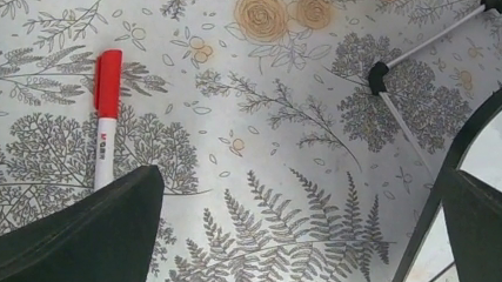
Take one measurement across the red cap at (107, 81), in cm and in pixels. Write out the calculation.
True size: about 3.9 cm
Edge pixels: (106, 117), (109, 51)
Size in the image = sqrt((109 - 106)^2 + (117 - 51)^2) = 66 px
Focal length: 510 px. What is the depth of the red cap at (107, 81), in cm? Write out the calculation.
Distance = focal length * true size / size in the image = 510 * 3.9 / 66 = 30.1 cm
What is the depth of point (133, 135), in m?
0.305
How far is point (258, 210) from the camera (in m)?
0.327
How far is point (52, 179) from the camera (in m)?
0.283
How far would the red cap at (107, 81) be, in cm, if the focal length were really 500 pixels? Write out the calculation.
Distance = focal length * true size / size in the image = 500 * 3.9 / 66 = 29.5 cm
